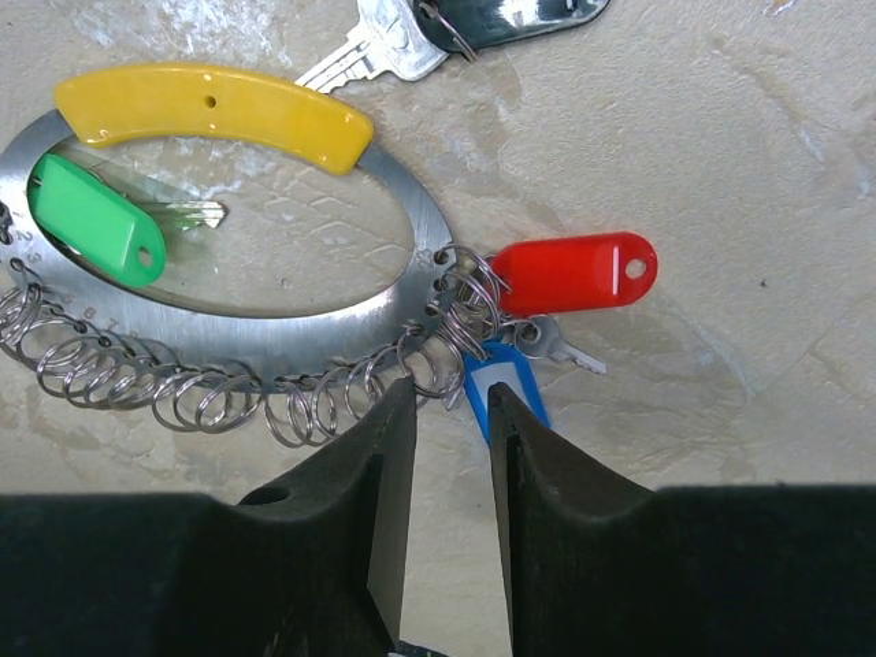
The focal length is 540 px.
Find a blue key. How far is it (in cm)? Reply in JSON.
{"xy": [507, 366], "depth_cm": 16.6}
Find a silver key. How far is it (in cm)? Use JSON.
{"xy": [388, 41], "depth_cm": 13.3}
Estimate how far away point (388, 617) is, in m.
0.11
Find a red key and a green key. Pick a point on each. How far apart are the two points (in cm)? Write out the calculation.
Red key: pixel (570, 274), depth ≈ 15.3 cm
Green key: pixel (74, 205), depth ≈ 14.6 cm
Difference across the image ≈ 13.8 cm
Depth difference = 15.3 - 14.6 = 0.7 cm
Distance = sqrt(difference across the image^2 + depth difference^2) = sqrt(13.8^2 + 0.7^2) = 13.8 cm
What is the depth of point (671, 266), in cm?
15.5
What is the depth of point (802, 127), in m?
0.14
